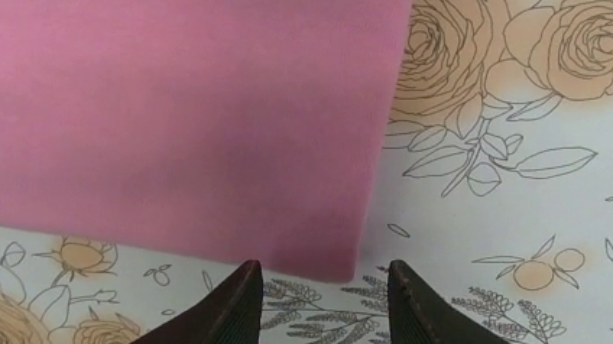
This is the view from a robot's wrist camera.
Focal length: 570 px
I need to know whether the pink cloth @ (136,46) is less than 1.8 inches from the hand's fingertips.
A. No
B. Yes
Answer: A. No
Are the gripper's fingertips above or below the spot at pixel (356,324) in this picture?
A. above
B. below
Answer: A. above
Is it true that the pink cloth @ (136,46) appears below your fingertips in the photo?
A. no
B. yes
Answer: A. no
